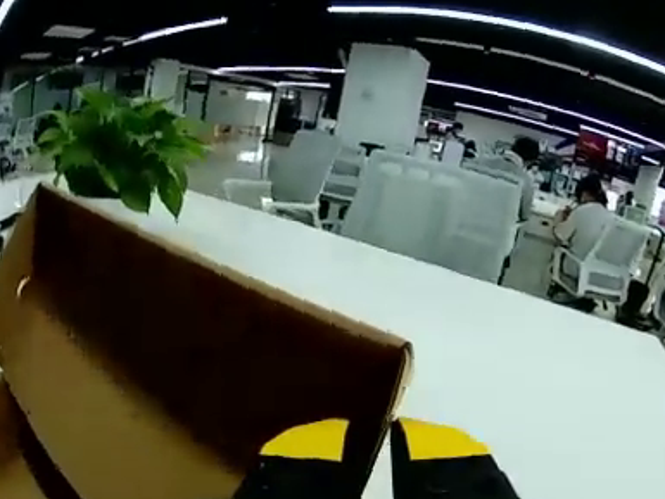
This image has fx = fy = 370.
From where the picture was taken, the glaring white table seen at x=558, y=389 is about 43.5 centimeters away.
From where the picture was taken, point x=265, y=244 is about 85.9 centimeters away.
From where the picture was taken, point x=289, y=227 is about 101.8 centimeters away.
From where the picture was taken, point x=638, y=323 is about 233.1 centimeters away.
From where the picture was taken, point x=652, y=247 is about 241.7 centimeters away.
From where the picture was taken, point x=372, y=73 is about 510.6 centimeters away.
